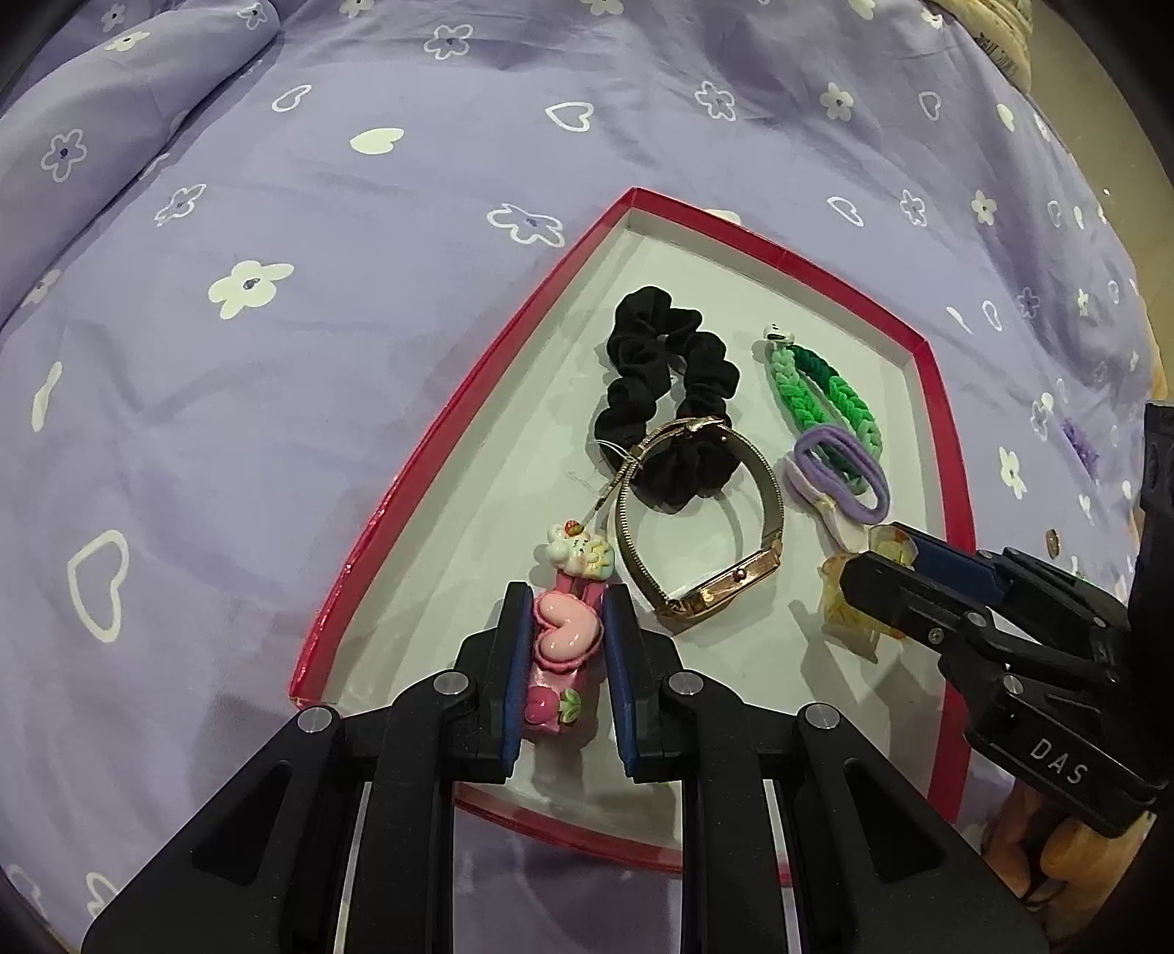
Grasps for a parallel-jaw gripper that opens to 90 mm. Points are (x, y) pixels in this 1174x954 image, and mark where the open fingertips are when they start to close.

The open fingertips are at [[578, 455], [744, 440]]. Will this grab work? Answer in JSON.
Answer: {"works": true}

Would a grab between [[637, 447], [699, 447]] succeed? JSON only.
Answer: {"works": false, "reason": "too_narrow"}

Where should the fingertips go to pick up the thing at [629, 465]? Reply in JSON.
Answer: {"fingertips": [[584, 387], [745, 432]]}

